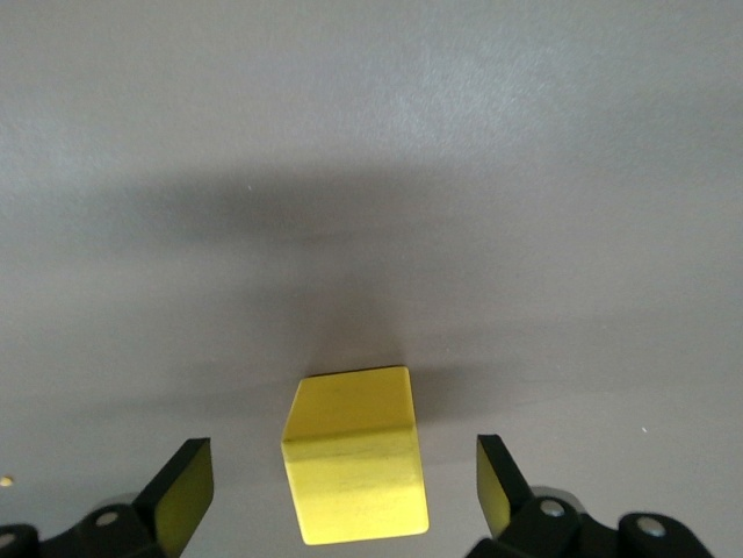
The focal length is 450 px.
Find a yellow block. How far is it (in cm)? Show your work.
Location: (350, 444)
Opposite edges: (286, 465), (418, 448)
Span in the image = √((418 - 286)² + (465 - 448)²) = 133 px
Real span ≈ 4.9 cm
Depth = focal length · real span / span in the image = 450 · 4.9 / 133 = 16.6 cm
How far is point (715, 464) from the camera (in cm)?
21.7
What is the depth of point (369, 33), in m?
0.167
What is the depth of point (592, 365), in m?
0.204
